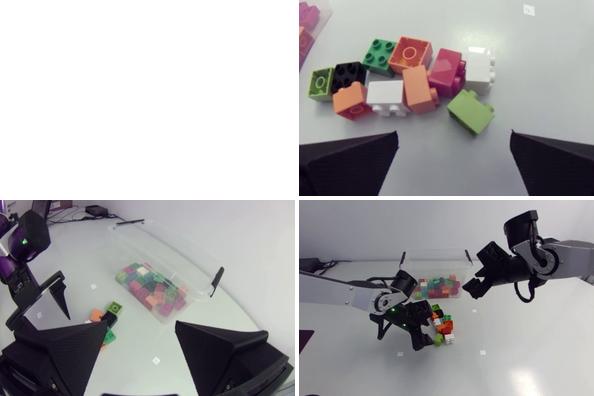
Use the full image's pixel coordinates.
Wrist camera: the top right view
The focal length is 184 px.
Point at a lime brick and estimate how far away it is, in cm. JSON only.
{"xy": [470, 111], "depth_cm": 13.3}
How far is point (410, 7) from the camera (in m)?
0.21
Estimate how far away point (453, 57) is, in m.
0.15
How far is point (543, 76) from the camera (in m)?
0.17
